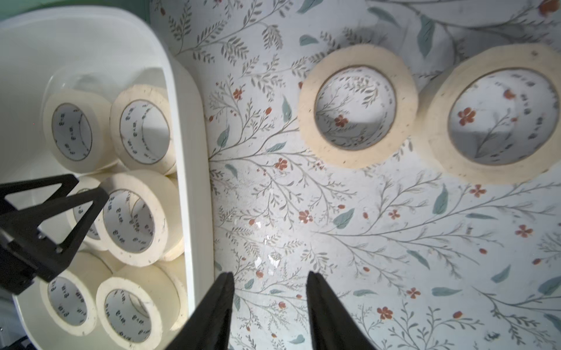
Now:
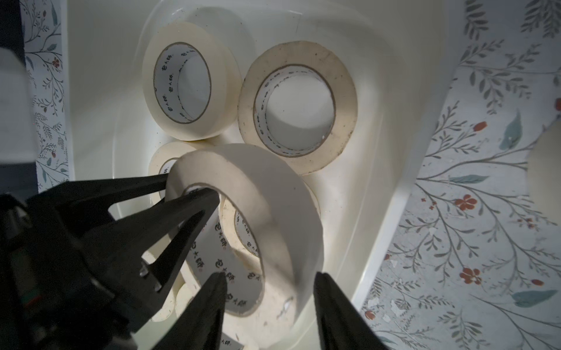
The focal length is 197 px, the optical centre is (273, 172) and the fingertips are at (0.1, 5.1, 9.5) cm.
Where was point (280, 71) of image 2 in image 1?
[130, 107]
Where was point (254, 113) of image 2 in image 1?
[123, 139]
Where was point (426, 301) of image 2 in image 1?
[288, 247]
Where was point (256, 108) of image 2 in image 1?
[124, 136]
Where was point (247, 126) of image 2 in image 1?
[120, 150]
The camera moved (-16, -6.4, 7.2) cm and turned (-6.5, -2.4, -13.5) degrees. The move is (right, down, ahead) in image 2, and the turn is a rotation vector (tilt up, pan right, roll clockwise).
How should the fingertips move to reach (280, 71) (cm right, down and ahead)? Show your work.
Match in image 1: (130, 107)
Lens distortion: small
Corrected for the turn = (130, 107) rotated by (6.5, 2.4, 13.5) degrees = (157, 51)
Disparity in x = 157 - 280 = -123 px
Pixels from centre = 157 - 273 = -116 px
Depth = (focal length × move right - pixels from centre × move ahead) / disparity = (197 × (-16) - (-116) × 7.2) / (-123) = (-3152 - (-835.2)) / (-123) = -2316.8 / (-123) = 18.8 cm
Right of the camera ≈ 0.8 cm
Down from the camera ≈ -9.0 cm
Offset = (right, down, depth) - fingertips = (0.8, -9.0, 18.8) - (0.1, 5.1, 9.5) = (0.7, -14.1, 9.3) cm
Between the fingers? no
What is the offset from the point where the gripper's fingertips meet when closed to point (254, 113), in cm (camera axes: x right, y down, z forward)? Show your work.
Match in image 1: (123, 139)
Lens distortion: small
Corrected for the turn = (123, 139) rotated by (6.5, 2.4, 13.5) degrees = (145, 83)
Disparity in x = 145 - 254 = -109 px
Pixels from centre = 145 - 273 = -128 px
Depth = (focal length × move right - pixels from centre × move ahead) / disparity = (197 × (-16) - (-128) × 7.2) / (-109) = (-3152 - (-921.6)) / (-109) = -2230.4 / (-109) = 20.5 cm
Right of the camera ≈ -1.9 cm
Down from the camera ≈ -5.8 cm
Offset = (right, down, depth) - fingertips = (-1.9, -5.8, 20.5) - (0.1, 5.1, 9.5) = (-2.0, -10.9, 11.0) cm
Between the fingers? no
